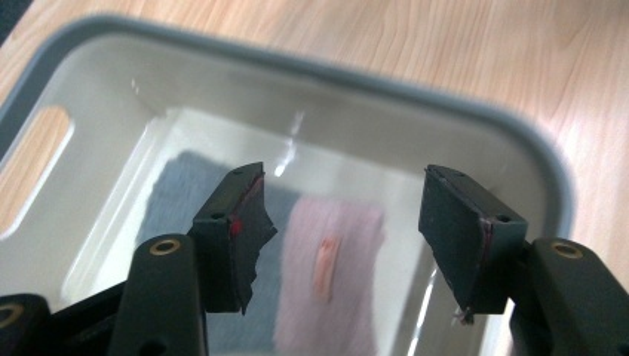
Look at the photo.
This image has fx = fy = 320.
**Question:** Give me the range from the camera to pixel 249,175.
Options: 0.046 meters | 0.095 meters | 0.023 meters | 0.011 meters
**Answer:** 0.095 meters

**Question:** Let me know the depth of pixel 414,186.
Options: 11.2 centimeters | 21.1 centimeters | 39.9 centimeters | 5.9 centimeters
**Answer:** 21.1 centimeters

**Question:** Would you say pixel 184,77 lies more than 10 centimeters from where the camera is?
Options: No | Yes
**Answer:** Yes

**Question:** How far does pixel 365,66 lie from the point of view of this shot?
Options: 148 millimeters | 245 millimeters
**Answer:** 245 millimeters

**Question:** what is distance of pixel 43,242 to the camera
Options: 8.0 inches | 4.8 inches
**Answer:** 8.0 inches

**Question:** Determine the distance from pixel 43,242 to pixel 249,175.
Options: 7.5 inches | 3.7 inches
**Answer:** 7.5 inches

